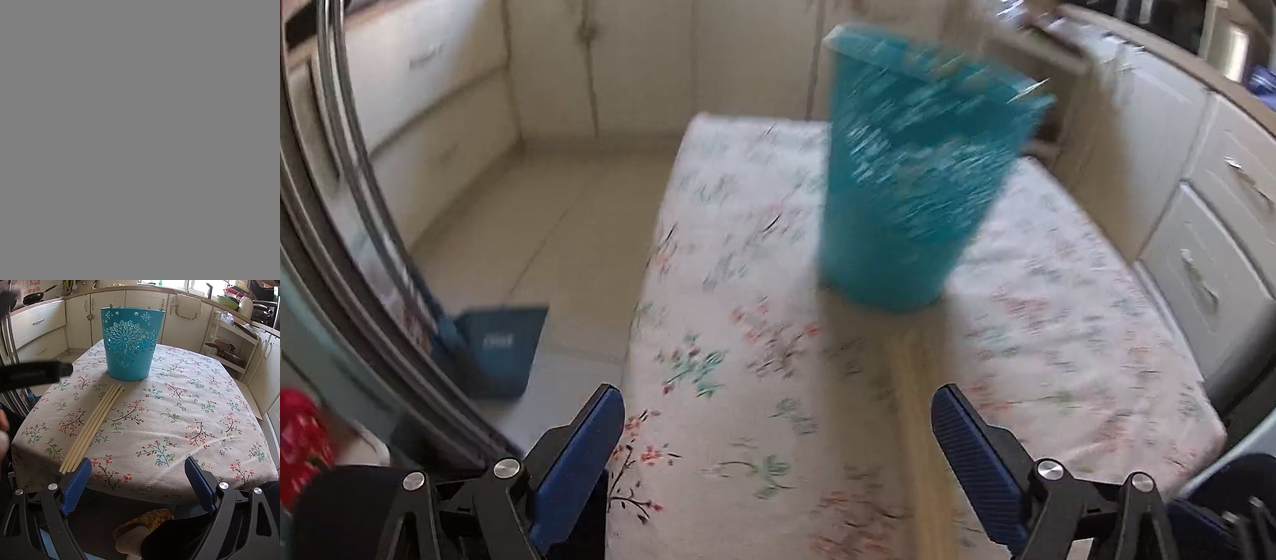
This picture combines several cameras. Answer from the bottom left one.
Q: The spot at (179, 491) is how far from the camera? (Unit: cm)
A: 14
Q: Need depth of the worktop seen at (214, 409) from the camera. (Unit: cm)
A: 25
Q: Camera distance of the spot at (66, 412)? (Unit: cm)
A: 21
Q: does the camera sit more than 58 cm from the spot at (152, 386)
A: No
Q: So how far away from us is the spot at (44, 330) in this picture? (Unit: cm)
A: 81
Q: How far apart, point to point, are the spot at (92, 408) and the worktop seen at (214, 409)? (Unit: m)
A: 0.24
